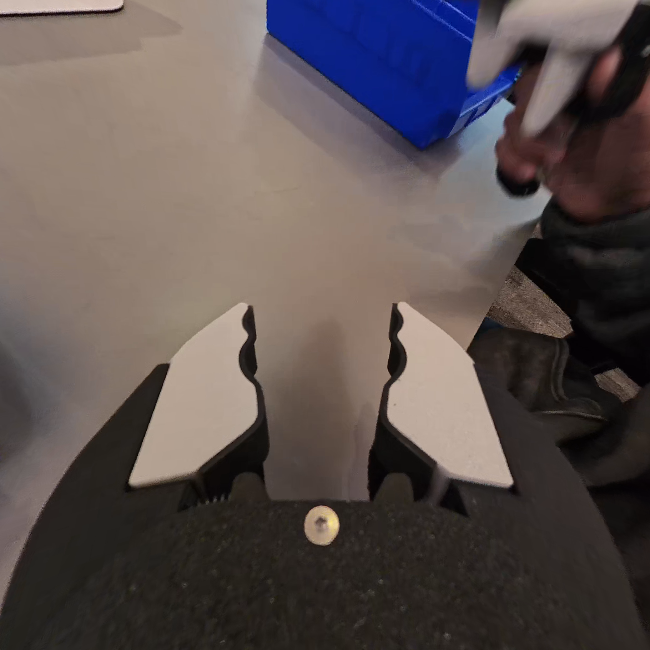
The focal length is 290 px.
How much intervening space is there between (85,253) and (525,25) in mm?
264

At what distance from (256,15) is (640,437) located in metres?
0.629

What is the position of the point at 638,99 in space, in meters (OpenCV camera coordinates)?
(0.182, -0.131, 0.166)

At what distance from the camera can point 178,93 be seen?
272mm

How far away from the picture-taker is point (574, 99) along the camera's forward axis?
7.07 inches

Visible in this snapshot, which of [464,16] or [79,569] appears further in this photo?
[464,16]

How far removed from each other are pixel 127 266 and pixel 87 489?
0.162 m

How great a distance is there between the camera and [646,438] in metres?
0.211

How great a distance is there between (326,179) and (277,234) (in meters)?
0.092

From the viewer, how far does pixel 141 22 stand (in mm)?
308

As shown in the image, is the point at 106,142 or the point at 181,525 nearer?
the point at 181,525

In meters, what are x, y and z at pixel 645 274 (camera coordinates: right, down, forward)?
(0.272, -0.043, 0.243)

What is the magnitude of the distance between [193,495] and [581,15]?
236 mm

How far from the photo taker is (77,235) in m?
0.182

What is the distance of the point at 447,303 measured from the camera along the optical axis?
0.812ft

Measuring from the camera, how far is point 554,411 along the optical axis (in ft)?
0.877

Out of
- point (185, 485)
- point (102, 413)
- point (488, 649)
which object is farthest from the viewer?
point (102, 413)

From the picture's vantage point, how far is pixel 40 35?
0.255m

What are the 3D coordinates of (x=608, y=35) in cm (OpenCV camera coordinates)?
(13.3, -13.6, 13.4)

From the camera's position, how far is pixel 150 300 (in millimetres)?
177

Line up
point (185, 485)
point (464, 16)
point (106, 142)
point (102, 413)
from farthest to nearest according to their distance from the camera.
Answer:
point (464, 16)
point (106, 142)
point (102, 413)
point (185, 485)

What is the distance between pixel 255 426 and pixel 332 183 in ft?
0.861

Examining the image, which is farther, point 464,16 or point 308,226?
point 464,16
